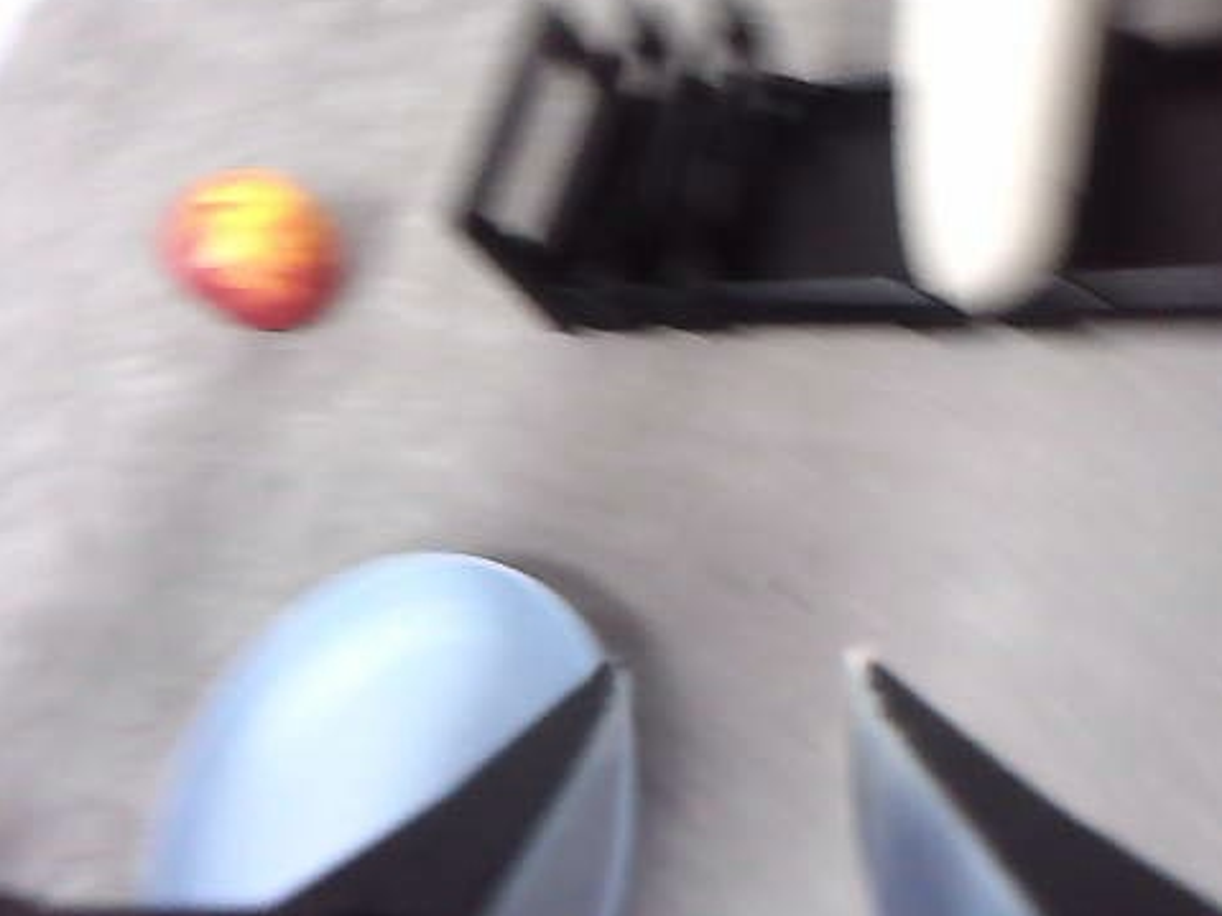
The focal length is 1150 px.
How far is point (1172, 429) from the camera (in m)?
0.371
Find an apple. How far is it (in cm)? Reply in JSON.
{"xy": [251, 248], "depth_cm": 53.0}
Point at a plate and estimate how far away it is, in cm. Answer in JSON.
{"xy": [373, 715], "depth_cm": 45.0}
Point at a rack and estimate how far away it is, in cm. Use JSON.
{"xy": [753, 195], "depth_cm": 48.1}
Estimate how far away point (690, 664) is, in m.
0.405
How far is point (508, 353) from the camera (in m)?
0.509
